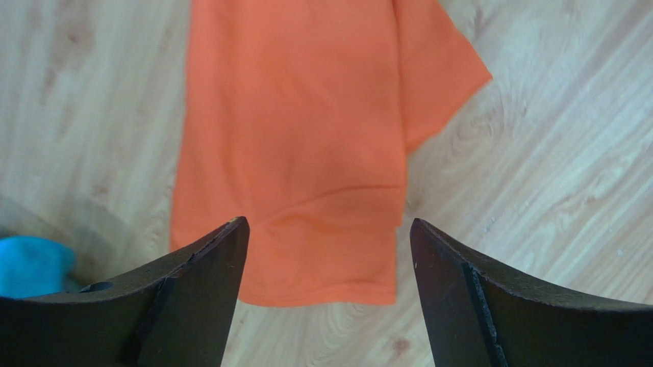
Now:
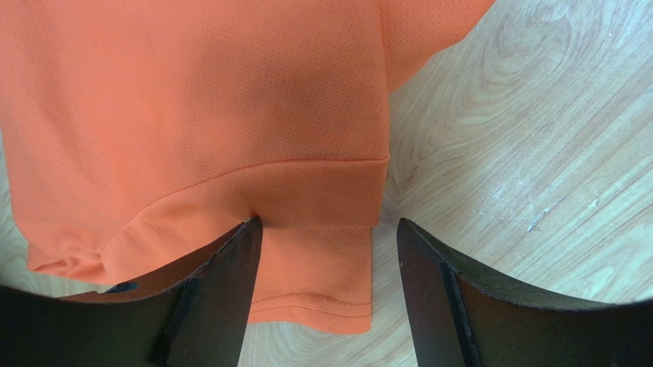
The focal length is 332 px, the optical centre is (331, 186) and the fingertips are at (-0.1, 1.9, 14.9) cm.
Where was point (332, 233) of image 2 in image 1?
[371, 235]
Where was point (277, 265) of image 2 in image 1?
[335, 260]
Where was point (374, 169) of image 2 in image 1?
[396, 192]
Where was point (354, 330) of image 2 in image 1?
[385, 302]
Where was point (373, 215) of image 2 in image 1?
[396, 223]
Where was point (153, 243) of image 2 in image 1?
[263, 242]
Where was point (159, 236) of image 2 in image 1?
[270, 237]
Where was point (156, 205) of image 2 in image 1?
[270, 217]
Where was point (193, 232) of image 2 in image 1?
[290, 234]
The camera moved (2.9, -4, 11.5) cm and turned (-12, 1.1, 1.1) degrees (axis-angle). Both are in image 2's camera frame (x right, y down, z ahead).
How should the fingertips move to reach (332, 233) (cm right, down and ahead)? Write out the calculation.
Match in image 1: (371, 235)
Lens distortion: small
Corrected for the turn = (371, 235) rotated by (12, -1.1, -1.1) degrees = (364, 164)
Parallax in y = 164 - 233 = -69 px
Pixels from centre = 164 - 186 = -22 px
Depth = (focal length * move down - pixels from centre * move ahead) / parallax = (332 * (-4) - (-22) * 11.5) / (-69) = (-1328 - (-253)) / (-69) = -1075 / (-69) = 15.6 cm
Right of the camera = (x - centre x) * depth / focal length = (332 - 331) * 15.6 / 332 = 0.0 cm
Down from the camera = (y - centre y) * depth / focal length = (233 - 186) * 15.6 / 332 = 2.2 cm
Offset = (right, down, depth) - fingertips = (0.0, 2.2, 15.6) - (-0.1, 1.9, 14.9) = (0.1, 0.3, 0.7) cm
Between the fingers? yes
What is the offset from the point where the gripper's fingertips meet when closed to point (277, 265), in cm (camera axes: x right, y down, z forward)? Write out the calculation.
Match in image 1: (335, 260)
Lens distortion: small
Corrected for the turn = (335, 260) rotated by (12, -1.1, -1.1) degrees = (329, 189)
Parallax in y = 189 - 265 = -76 px
Pixels from centre = 189 - 186 = 3 px
Depth = (focal length * move down - pixels from centre * move ahead) / parallax = (332 * (-4) - 3 * 11.5) / (-76) = (-1328 - 34.5) / (-76) = -1362.5 / (-76) = 17.9 cm
Right of the camera = (x - centre x) * depth / focal length = (277 - 331) * 17.9 / 332 = -2.9 cm
Down from the camera = (y - centre y) * depth / focal length = (265 - 186) * 17.9 / 332 = 4.3 cm
Offset = (right, down, depth) - fingertips = (-2.9, 4.3, 17.9) - (-0.1, 1.9, 14.9) = (-2.8, 2.4, 3.0) cm
Between the fingers? no
